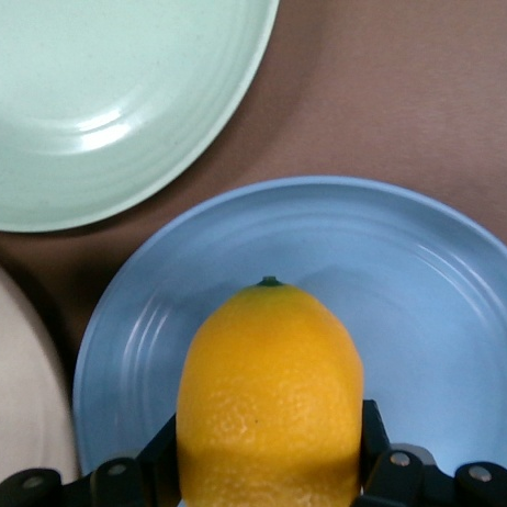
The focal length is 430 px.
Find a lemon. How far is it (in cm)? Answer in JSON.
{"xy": [269, 419], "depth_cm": 11.0}
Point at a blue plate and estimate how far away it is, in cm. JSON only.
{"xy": [473, 370], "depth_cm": 17.0}
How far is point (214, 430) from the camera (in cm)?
11.1
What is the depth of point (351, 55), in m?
0.17
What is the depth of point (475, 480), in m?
0.10
